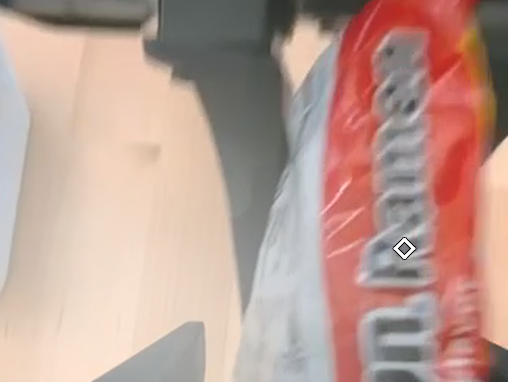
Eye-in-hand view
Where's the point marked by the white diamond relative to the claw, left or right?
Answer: Right.
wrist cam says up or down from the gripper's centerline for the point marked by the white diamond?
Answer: Up.
